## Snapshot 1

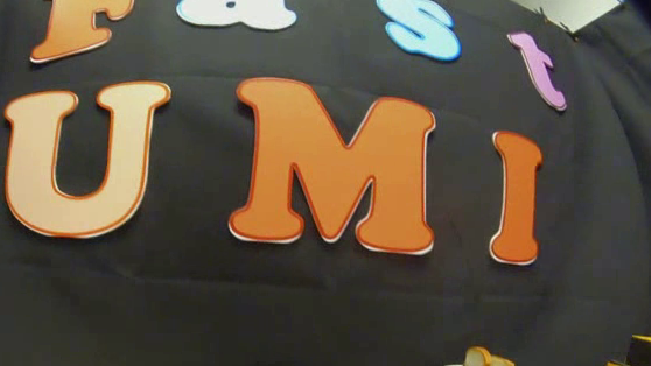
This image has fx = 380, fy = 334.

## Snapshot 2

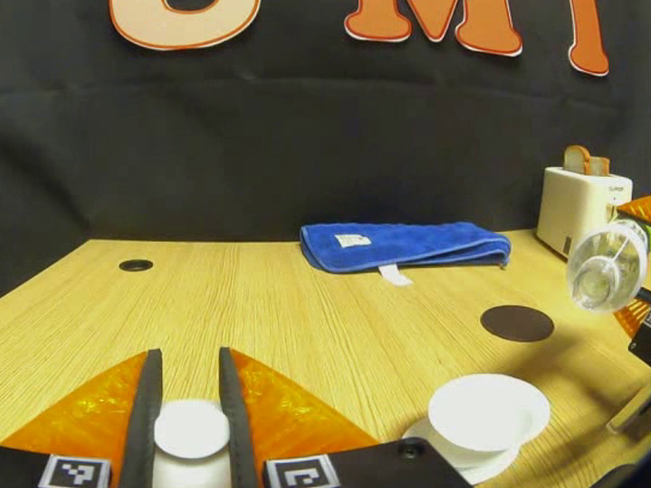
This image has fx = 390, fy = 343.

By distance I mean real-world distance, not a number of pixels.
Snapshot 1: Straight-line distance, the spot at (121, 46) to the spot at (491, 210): 0.791 m.
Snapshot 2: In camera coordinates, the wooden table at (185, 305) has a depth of 0.453 m.
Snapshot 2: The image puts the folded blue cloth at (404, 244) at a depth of 0.666 m.
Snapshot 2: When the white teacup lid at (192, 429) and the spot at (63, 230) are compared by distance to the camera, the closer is the white teacup lid at (192, 429).
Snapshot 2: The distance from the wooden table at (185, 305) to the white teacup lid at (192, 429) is 0.379 m.
